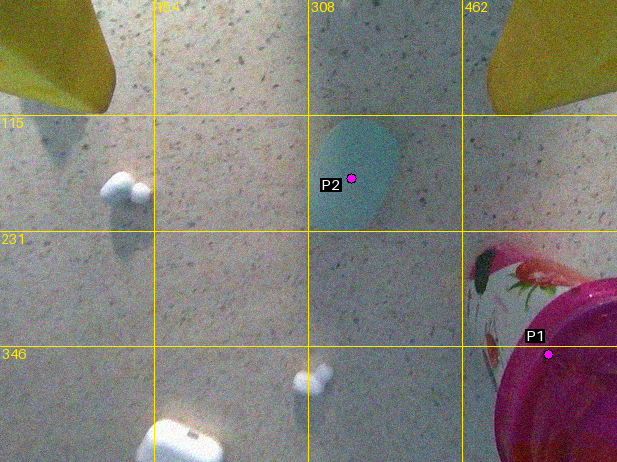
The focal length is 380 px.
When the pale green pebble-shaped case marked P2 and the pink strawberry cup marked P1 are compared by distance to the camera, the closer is the pink strawberry cup.
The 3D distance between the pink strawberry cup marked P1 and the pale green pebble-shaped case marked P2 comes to 4.3 in.
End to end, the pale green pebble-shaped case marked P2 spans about 2.3 in.
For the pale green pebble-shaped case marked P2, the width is 1.6 in.
